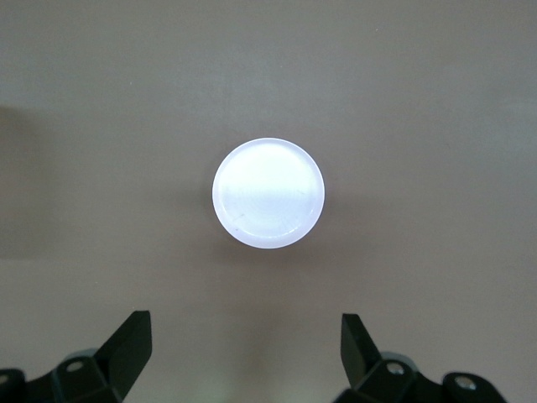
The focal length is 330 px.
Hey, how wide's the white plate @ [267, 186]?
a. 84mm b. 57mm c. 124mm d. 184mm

d

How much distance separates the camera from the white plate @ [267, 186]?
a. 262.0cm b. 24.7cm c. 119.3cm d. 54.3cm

d

